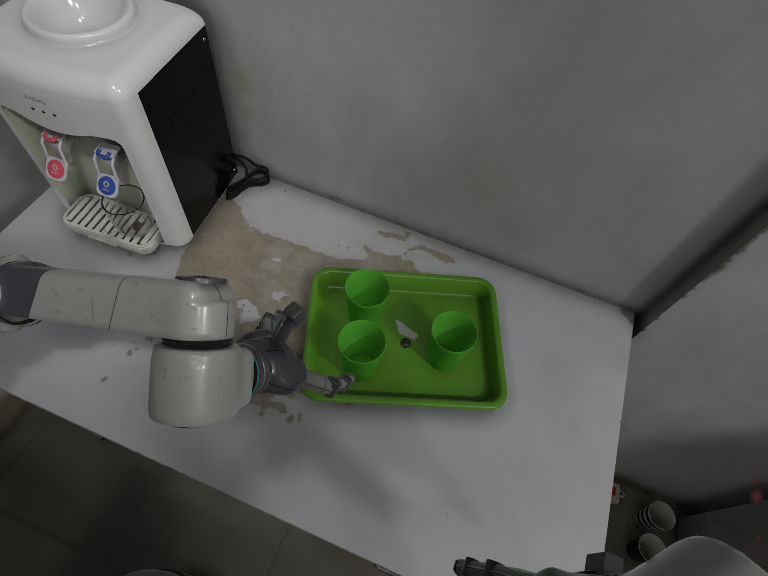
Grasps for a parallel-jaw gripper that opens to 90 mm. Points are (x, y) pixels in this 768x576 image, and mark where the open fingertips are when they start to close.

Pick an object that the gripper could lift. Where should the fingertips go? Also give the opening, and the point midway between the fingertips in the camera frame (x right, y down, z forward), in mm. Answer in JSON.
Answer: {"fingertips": [[421, 340], [468, 366]], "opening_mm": 88, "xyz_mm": [100, 108, 802]}

